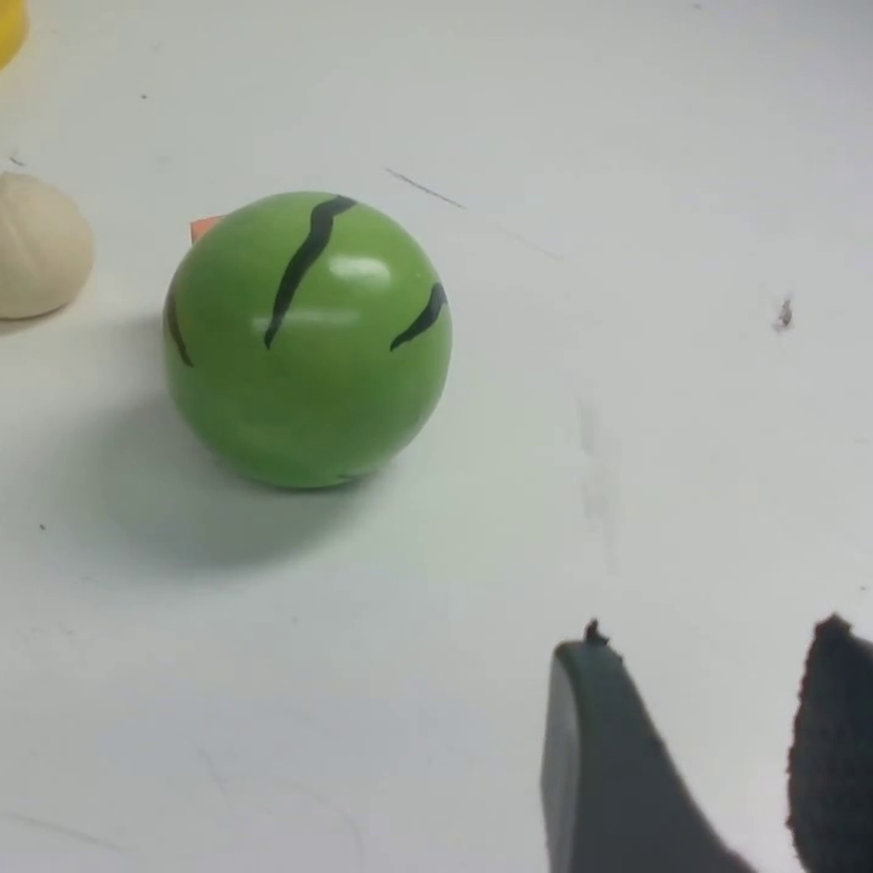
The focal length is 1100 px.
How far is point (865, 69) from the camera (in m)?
0.473
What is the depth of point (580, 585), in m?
0.276
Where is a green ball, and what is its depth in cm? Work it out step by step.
Pixel: (304, 317)
Edges: (199, 437), (414, 240)
Span in the image = sqrt((414 - 199)^2 + (437 - 240)^2) = 292 px
Physical span: about 7.3 cm
Distance = focal length * physical span / span in the image = 1100 * 7.3 / 292 = 27.5 cm
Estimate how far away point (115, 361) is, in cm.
34.9
